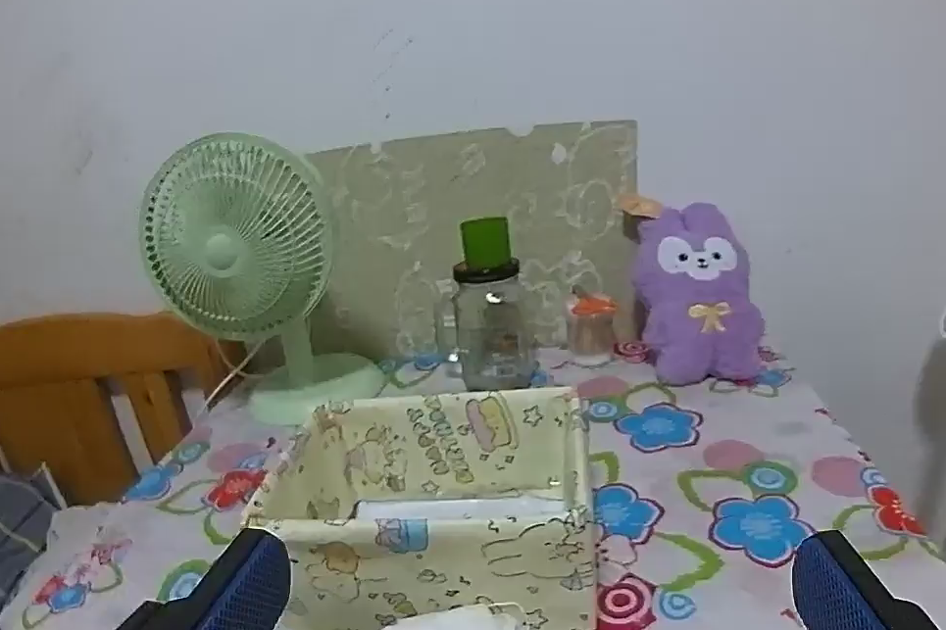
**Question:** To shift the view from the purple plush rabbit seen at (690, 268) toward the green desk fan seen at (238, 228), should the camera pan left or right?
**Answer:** Left.

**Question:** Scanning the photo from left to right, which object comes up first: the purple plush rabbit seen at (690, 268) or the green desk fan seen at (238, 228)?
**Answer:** The green desk fan.

